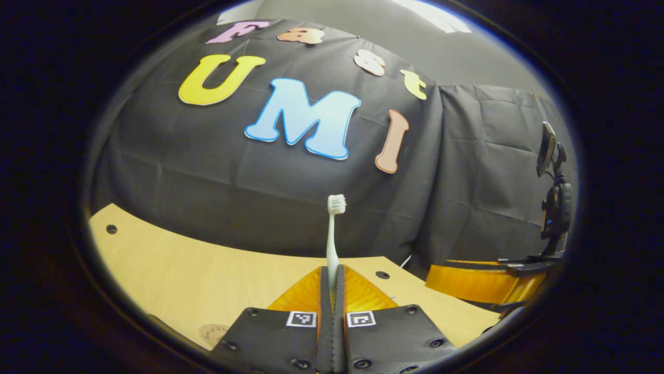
Query: Find the depth of the surface at (360, 132).
A: 42.7 inches B: 26.5 inches
Result: B
Query: What's the distance from my viewpoint to the surface at (197, 134)?
A: 25.9 inches B: 16.9 inches
Result: B
Query: Depth reading at the surface at (271, 108)?
A: 21.3 inches B: 41.0 inches
Result: A
Query: Could you estimate how far the surface at (388, 212) is from the camera?
A: 31.6 inches B: 50.6 inches
Result: A
Query: From where this photo was taken, how far away is the surface at (214, 144)?
A: 18.5 inches B: 11.4 inches
Result: A
Query: ok so the surface at (370, 153) and the surface at (311, 264), which one is further away from the camera in this shot
A: the surface at (311, 264) B: the surface at (370, 153)
Result: B
Query: how far the surface at (388, 212) from the surface at (370, 153)
A: 13.6 inches B: 3.1 inches C: 6.5 inches
Result: A
